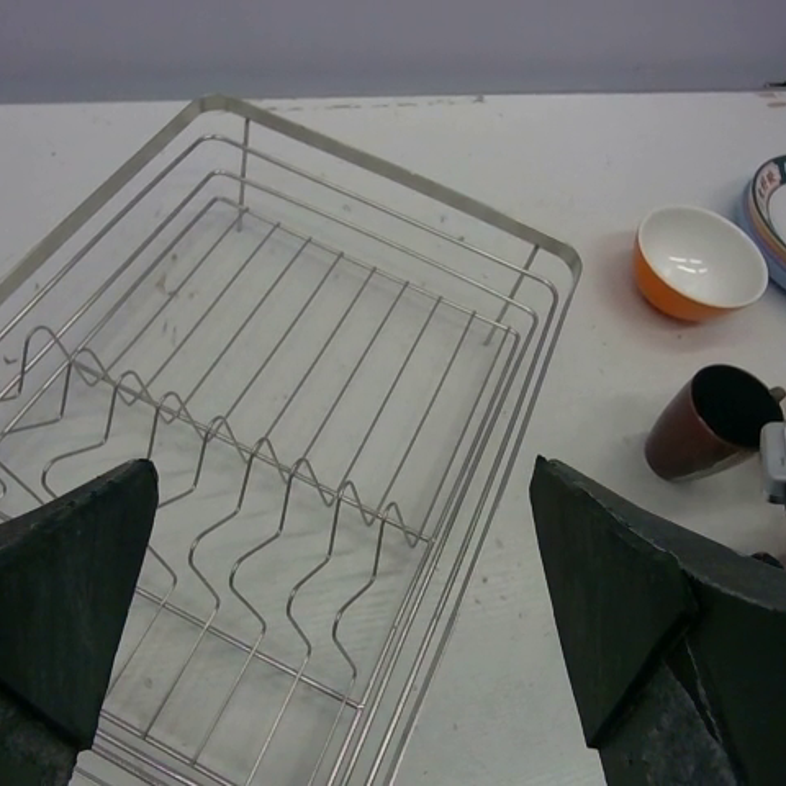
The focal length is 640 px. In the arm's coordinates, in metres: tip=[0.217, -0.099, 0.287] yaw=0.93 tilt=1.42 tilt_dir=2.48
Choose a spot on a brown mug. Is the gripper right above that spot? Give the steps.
Brown mug: at (729, 400)
Spot straight below the gripper: (293, 691)
Error right in the picture ≈ 0.300 m
Error up in the picture ≈ 0.190 m
Picture right, in the arm's axes = (cos(yaw), sin(yaw)) = (cos(0.93), sin(0.93)) = (0.598, 0.802)
Picture up, in the arm's axes = (-sin(yaw), cos(yaw)) = (-0.802, 0.598)
Move = error right × picture right + error up × picture up = 0.300 × (0.598, 0.802) + 0.190 × (-0.802, 0.598) = (0.027, 0.354) m
New position = tip + move = (0.217, -0.099) + (0.027, 0.354) = (0.244, 0.255) m
Distance to move = √(0.027² + 0.354²) = 0.355 m
Lined up (within 0.02 m)? 0.355 ≥ 0.02, so no
